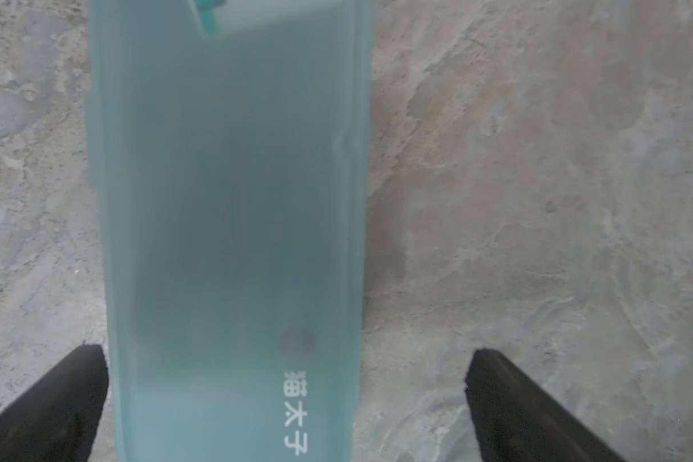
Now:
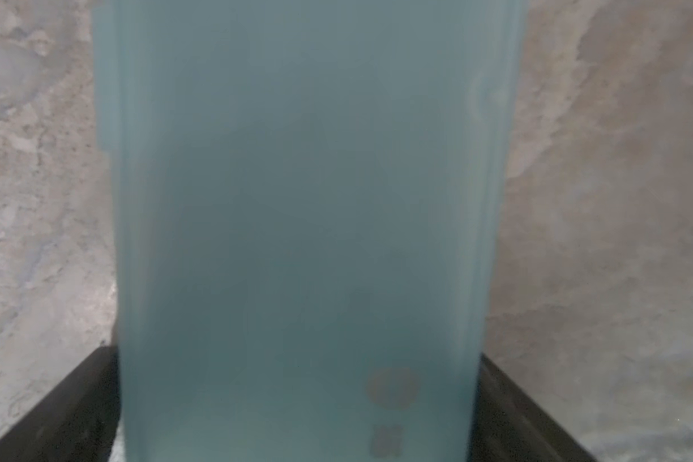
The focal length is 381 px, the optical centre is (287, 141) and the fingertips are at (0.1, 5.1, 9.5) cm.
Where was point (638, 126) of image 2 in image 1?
[452, 163]
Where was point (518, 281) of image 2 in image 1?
[374, 272]
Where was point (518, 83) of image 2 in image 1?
[367, 133]
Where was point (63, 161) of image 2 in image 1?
[42, 176]
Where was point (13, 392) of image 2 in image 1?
out of view
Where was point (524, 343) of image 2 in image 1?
[380, 320]
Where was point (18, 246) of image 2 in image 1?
[6, 238]
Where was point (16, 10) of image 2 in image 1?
[12, 68]
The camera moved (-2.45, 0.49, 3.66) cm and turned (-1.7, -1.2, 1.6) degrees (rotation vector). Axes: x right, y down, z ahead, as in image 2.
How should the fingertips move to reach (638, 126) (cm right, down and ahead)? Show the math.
In image 1: (452, 163)
Lens distortion: small
Without the rotation = (452, 163) rotated by (1.7, 1.2, -1.6) degrees = (462, 147)
Parallax in x = 462 − 638 = -176 px
Pixels from centre = 462 − 287 = 175 px
Depth = (focal length × move right − pixels from centre × move ahead) / parallax = (381 × (-2.45) − 175 × 3.66) / (-176) = (-933.45 − 640.5) / (-176) = -1573.95 / (-176) = 8.9 cm
Right of the camera = (x − centre x) × depth / focal length = (638 − 287) × 8.9 / 381 = 8.2 cm
Down from the camera = (y − centre y) × depth / focal length = (126 − 141) × 8.9 / 381 = -0.4 cm
Offset = (right, down, depth) − fingertips = (8.2, -0.4, 8.9) − (0.1, 5.1, 9.5) = (8.1, -5.5, -0.6) cm
Between the fingers? no
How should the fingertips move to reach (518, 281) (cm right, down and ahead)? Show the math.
In image 1: (374, 272)
Lens distortion: small
Without the rotation = (374, 272) rotated by (1.7, 1.2, -1.6) degrees = (385, 258)
Parallax in x = 385 − 518 = -133 px
Pixels from centre = 385 − 287 = 98 px
Depth = (focal length × move right − pixels from centre × move ahead) / parallax = (381 × (-2.45) − 98 × 3.66) / (-133) = (-933.45 − 358.68) / (-133) = -1292.13 / (-133) = 9.7 cm
Right of the camera ≈ 5.9 cm
Down from the camera ≈ 3.3 cm
Offset = (right, down, depth) − fingertips = (5.9, 3.3, 9.7) − (0.1, 5.1, 9.5) = (5.8, -1.8, 0.2) cm
Between the fingers? no
